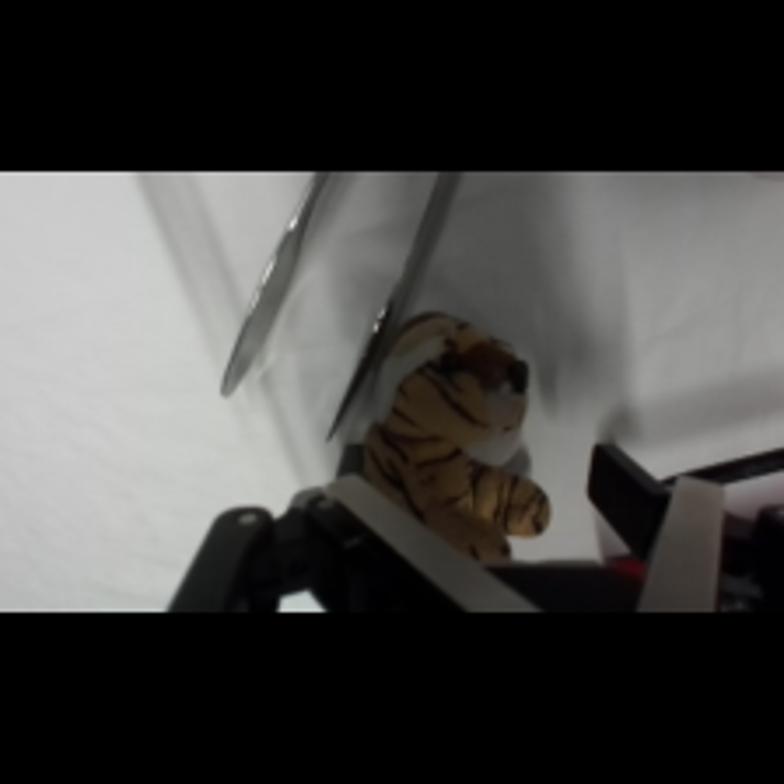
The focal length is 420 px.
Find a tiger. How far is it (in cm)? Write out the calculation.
Location: (453, 397)
Edge pixels: (365, 439), (519, 439)
Span in pixels = 519 - 365 = 154 px
Real span ≈ 6.2 cm
Distance from the camera = focal length * real span / span in pixels = 420 * 6.2 / 154 = 16.9 cm
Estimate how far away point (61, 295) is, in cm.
21.5
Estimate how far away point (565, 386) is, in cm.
20.0
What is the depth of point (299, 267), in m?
0.197
